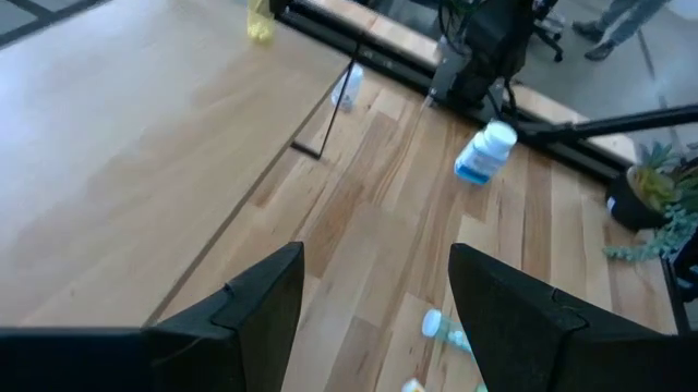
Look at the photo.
Tell me how wide the white bottle located at [481, 159] is. I need it in millimeters. Answer: 53 millimetres
What's the real length of the white bottle located at [481, 159], longest dimension in millimeters? Answer: 92 millimetres
I'm wondering how far the white bottle located at [481, 159] is from the white cap located at [432, 317]. I need it in millimeters. Answer: 229 millimetres
Tell me how far into the scene the white cap located at [432, 317] sits, measured from the camera. I need it in millimeters. Answer: 358 millimetres
